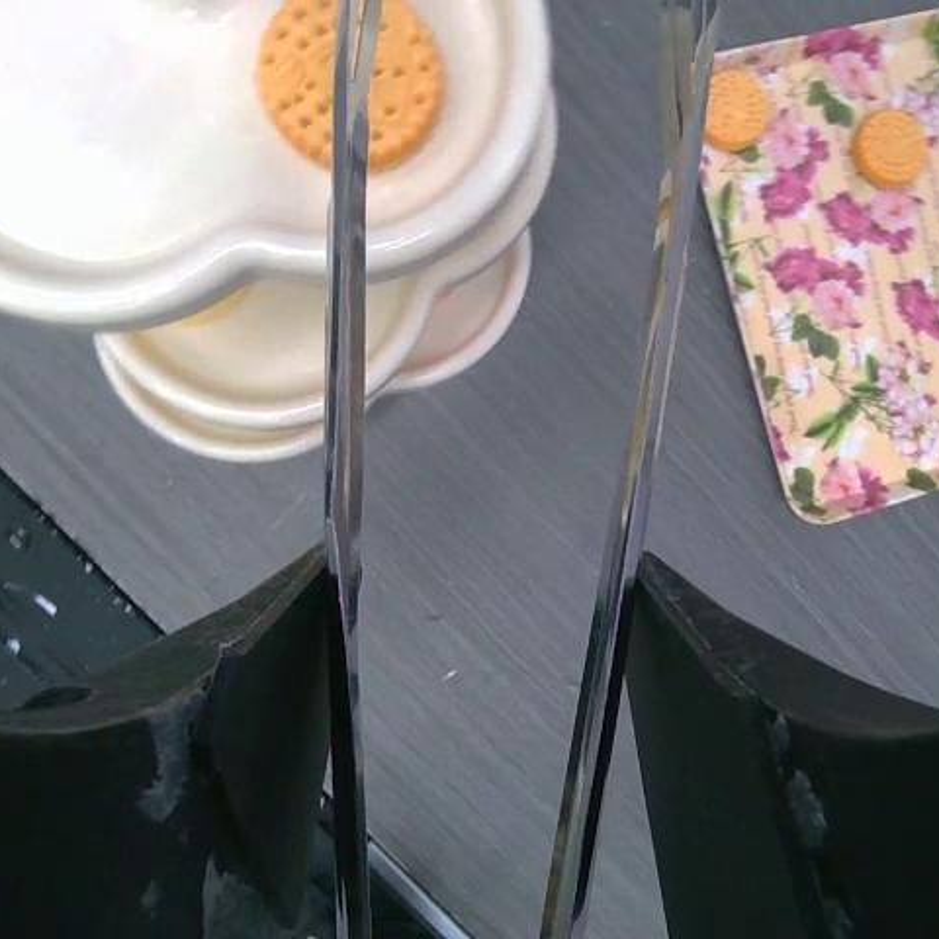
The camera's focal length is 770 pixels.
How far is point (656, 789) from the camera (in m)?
0.113
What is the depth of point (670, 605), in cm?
10.9
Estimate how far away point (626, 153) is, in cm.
46.7
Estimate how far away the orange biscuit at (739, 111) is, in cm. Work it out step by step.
Actual size: about 4.9 cm
Opposite edges: (739, 71), (739, 151)
Apparent size = 151 - 71 = 80 px
Distance = focal length * actual size / apparent size = 770 * 4.9 / 80 = 47.2 cm
